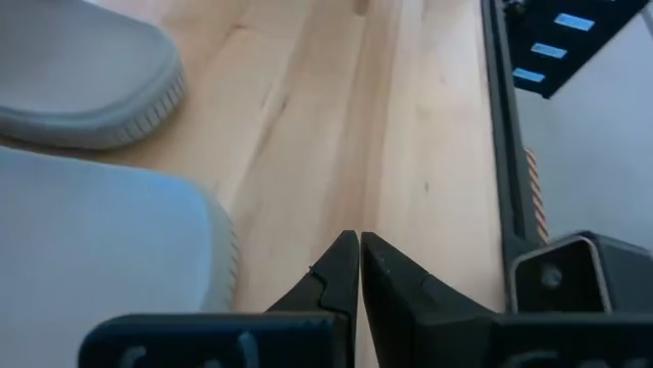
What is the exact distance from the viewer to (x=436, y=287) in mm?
67

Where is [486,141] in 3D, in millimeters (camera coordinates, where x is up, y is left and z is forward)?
(31, -107, 225)

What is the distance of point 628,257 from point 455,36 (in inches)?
8.73

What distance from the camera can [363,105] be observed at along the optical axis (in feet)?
0.72

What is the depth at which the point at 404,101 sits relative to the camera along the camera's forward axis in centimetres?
23.0

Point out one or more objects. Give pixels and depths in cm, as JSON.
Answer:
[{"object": "grey-green slides", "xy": [92, 87], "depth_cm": 16.0}]

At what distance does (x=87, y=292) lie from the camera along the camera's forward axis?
0.383 feet

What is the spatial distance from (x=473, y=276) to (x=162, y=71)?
0.653ft

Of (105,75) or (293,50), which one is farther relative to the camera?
(293,50)

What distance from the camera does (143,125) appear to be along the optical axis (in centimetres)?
17.1

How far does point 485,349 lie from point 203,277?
0.353 ft

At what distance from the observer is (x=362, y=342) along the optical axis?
0.15m

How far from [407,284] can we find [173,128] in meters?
0.17

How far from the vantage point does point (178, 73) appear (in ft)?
0.61

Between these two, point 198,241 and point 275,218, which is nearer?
point 198,241

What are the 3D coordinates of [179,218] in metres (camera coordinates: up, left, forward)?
(-0.012, 0.058, 0.128)

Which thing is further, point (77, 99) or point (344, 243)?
point (77, 99)

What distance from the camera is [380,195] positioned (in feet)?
0.62
